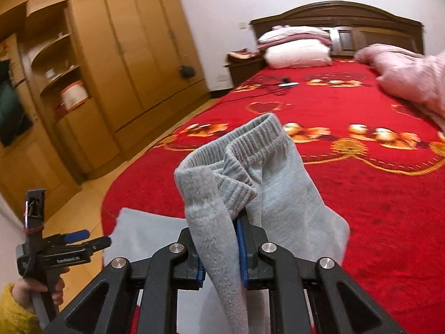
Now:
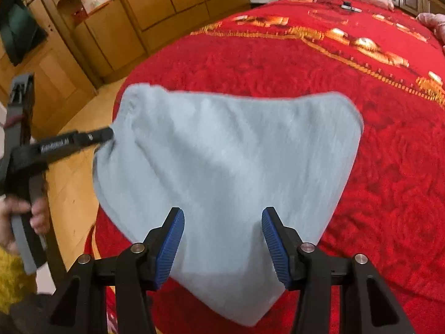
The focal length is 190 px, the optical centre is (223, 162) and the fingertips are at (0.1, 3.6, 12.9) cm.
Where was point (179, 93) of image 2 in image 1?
[146, 213]
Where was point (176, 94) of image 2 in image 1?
[144, 214]
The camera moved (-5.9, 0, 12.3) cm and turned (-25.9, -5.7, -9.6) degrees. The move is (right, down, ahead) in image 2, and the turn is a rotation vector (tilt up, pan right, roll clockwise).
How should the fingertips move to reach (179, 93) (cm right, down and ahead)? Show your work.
Same point in image 1: (146, 213)
Lens distortion: too large to triangulate
Estimated depth ≈ 23.9 cm
Right of the camera ≈ -6.0 cm
Down from the camera ≈ -9.4 cm
Offset = (right, down, depth) - fingertips = (-6.0, -9.4, 23.9) - (0.1, 3.6, 12.9) = (-6.1, -13.0, 11.0) cm
Between the fingers? no
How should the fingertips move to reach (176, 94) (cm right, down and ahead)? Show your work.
Same point in image 1: (144, 214)
Lens distortion: too large to triangulate
Estimated depth ≈ 23.8 cm
Right of the camera ≈ -6.4 cm
Down from the camera ≈ -9.2 cm
Offset = (right, down, depth) - fingertips = (-6.4, -9.2, 23.8) - (0.1, 3.6, 12.9) = (-6.5, -12.8, 10.9) cm
Between the fingers? no
